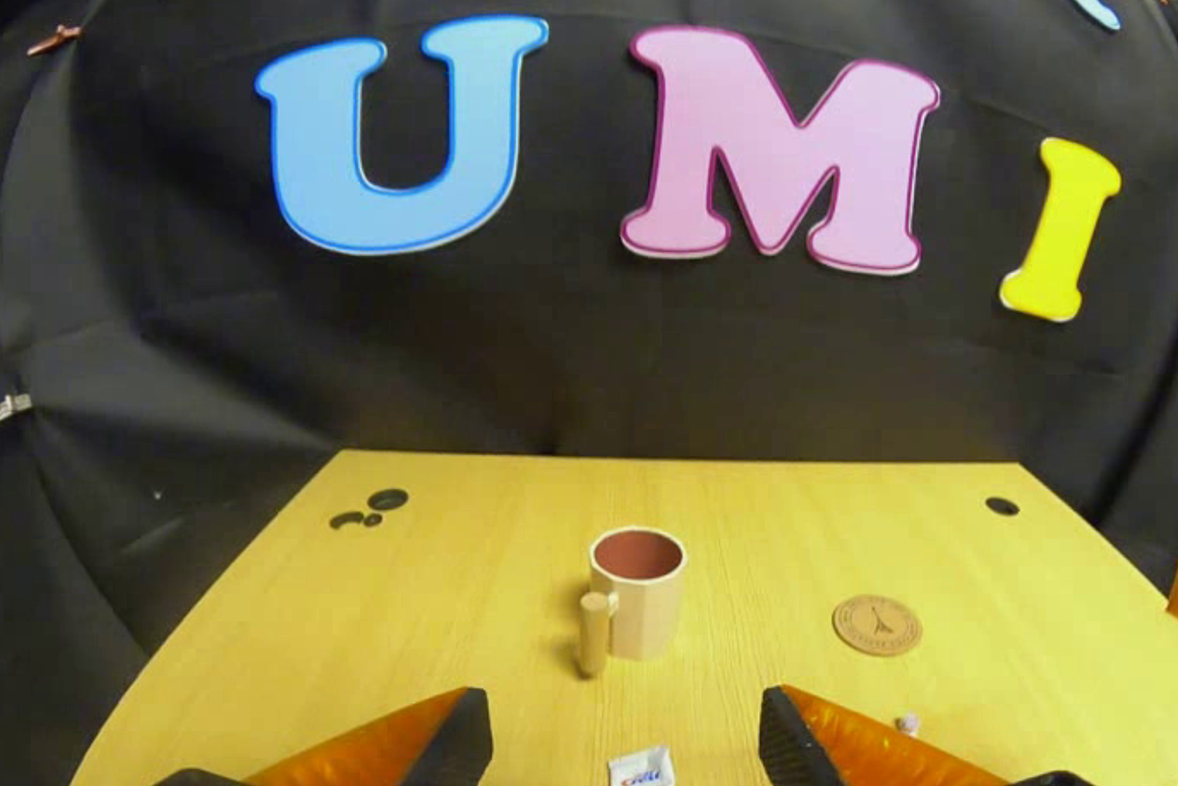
**Question:** For the toothpaste tube and the cup to be equally far from the camera by moving only the cup, should the cup go toward the camera or away from the camera?
**Answer:** toward the camera

**Question:** To crop the toothpaste tube out of the photo while keeping the cup, which edge should you trim from: top or bottom?
**Answer:** bottom

**Question:** Suppose a cable pulls the cup and the toothpaste tube toward the lens at the same speed. Does the toothpaste tube arrive first?
**Answer:** yes

